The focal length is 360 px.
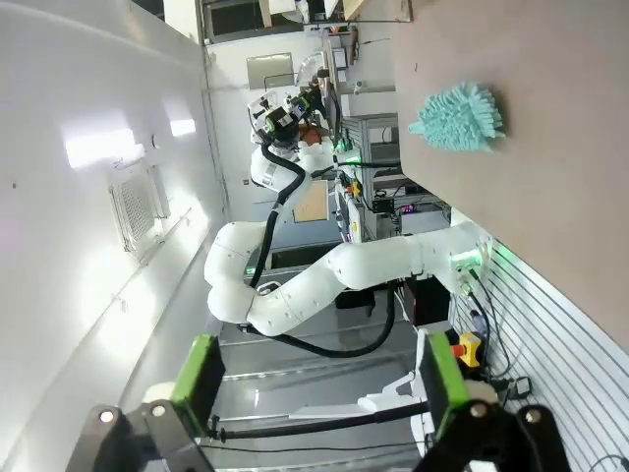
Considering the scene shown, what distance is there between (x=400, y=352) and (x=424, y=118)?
3626 mm

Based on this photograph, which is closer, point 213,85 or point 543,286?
point 543,286

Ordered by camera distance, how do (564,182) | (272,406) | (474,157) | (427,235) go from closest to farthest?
(564,182), (474,157), (427,235), (272,406)

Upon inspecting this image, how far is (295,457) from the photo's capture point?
2902 millimetres

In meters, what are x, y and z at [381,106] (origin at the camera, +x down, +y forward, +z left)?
(-1.562, 3.800, -0.766)

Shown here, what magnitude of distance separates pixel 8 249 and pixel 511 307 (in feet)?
6.719

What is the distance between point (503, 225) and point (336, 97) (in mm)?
1682

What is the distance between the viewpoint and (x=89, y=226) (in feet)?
6.677

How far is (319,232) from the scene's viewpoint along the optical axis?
5089 mm

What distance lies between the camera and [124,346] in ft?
7.192

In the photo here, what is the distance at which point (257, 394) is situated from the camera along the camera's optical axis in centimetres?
337.6

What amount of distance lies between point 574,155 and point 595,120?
0.057 meters

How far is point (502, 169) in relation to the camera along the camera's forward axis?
0.492 meters

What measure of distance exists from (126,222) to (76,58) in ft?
4.423

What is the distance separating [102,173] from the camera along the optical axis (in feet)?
7.403

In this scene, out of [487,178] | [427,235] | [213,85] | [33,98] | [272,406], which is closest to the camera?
[487,178]

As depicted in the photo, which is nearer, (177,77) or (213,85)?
(177,77)

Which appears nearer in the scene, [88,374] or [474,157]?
[474,157]

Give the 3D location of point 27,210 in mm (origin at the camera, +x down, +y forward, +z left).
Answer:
(-174, 1445, 1544)

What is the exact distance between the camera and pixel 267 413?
317.4 centimetres

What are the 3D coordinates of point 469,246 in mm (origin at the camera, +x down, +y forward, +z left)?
(8, 859, -400)

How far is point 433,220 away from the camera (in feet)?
8.380

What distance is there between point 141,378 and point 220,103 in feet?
13.498
